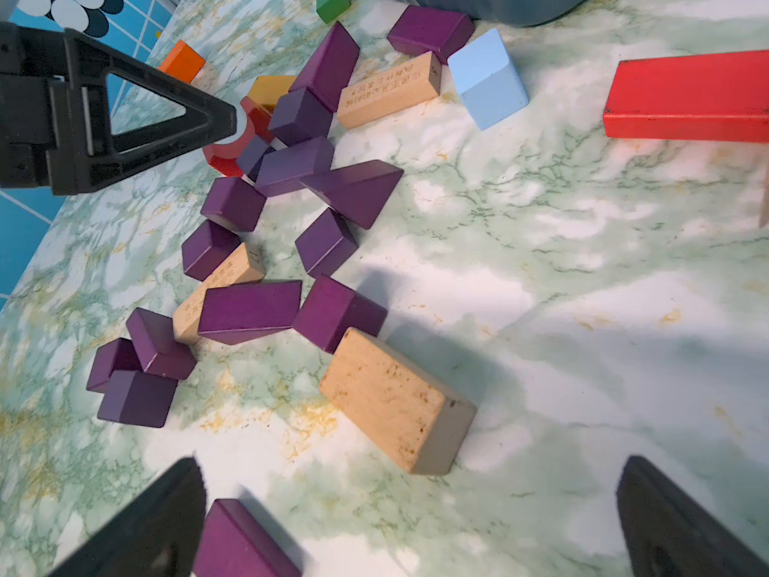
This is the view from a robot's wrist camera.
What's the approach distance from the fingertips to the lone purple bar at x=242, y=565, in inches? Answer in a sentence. The forward distance from the fingertips along the gripper's pointing direction to the lone purple bar at x=242, y=565 is 2 inches.
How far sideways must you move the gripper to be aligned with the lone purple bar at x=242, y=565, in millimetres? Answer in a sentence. The left/right displacement of the lone purple bar at x=242, y=565 relative to the tool tip is 70 millimetres left.
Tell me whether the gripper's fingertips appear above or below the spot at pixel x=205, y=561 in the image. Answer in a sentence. In the image, the gripper's fingertips are above the spot at pixel x=205, y=561.
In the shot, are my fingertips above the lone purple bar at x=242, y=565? Yes.
